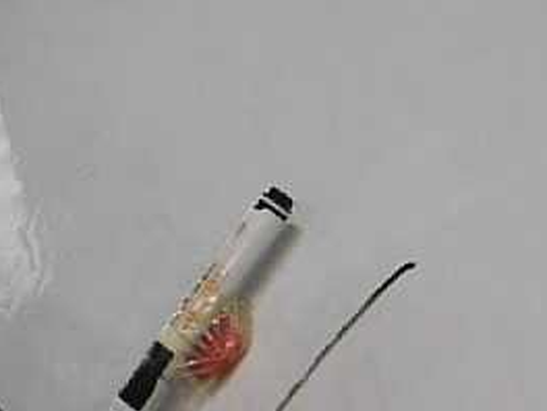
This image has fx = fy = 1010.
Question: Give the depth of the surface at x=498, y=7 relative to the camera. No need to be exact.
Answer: 0.42m

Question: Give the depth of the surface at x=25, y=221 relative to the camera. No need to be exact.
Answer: 0.60m

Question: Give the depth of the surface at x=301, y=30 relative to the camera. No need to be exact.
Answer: 0.50m

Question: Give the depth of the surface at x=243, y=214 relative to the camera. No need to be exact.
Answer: 0.47m

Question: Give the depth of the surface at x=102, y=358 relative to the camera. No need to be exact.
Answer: 0.49m

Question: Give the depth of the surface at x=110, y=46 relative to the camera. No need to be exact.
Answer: 0.61m

